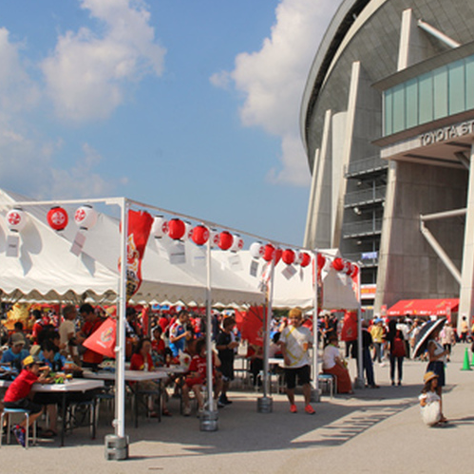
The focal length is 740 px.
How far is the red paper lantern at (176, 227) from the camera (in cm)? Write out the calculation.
Edge pixels: (176, 218), (176, 240)
Physical size ≈ 34.4 cm
Apparent size = 240 − 218 = 22 px
Distance from the camera = focal length × physical size ÷ apparent size = 740 × 34.4 ÷ 22 = 1157.1 cm
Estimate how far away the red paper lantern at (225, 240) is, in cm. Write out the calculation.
Edge pixels: (225, 230), (225, 250)
Physical size ≈ 35.8 cm
Apparent size = 250 − 230 = 20 px
Distance from the camera = focal length × physical size ÷ apparent size = 740 × 35.8 ÷ 20 = 1324.6 cm
